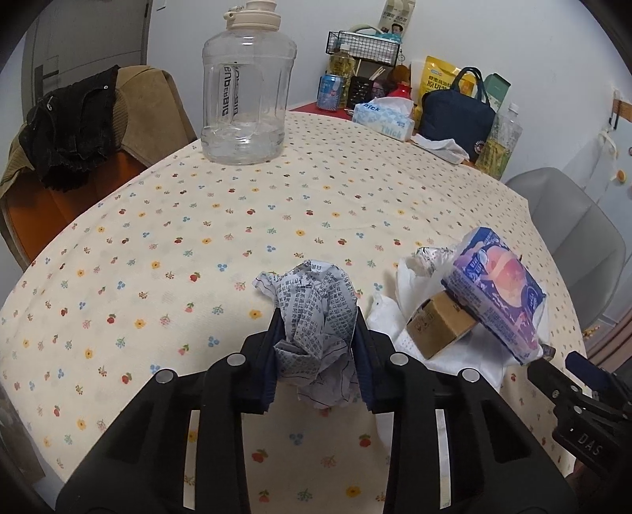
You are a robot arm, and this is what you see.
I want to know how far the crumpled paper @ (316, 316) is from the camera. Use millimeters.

93 mm

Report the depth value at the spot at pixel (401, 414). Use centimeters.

5.1 cm

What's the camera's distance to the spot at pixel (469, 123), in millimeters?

512 mm

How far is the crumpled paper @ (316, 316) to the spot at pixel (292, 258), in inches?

3.9 in

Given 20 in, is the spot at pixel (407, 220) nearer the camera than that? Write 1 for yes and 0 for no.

1

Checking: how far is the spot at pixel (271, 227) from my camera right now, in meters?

0.212 m

